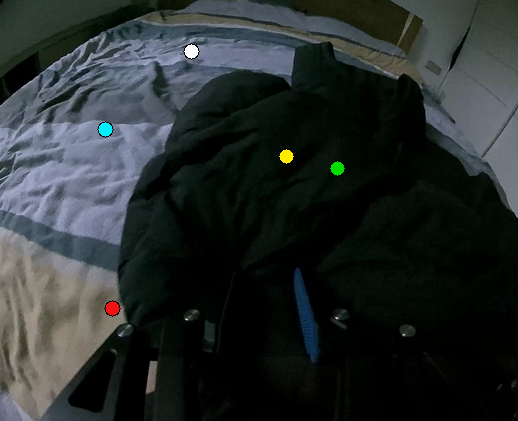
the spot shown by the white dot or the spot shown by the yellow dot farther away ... spot shown by the white dot
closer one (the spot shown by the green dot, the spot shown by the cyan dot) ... spot shown by the green dot
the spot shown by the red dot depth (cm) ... 12.6
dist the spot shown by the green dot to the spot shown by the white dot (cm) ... 57.3
